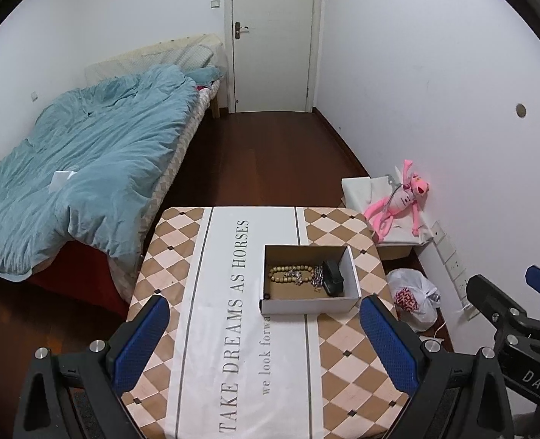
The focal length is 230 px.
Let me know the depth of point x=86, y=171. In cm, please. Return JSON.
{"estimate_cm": 47.3}
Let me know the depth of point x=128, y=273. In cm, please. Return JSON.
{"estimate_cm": 51.4}
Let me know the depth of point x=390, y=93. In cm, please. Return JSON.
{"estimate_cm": 103.7}
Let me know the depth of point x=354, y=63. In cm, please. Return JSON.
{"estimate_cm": 134.3}
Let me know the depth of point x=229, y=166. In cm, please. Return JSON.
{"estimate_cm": 159.9}
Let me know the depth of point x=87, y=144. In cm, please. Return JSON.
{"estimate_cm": 76.0}
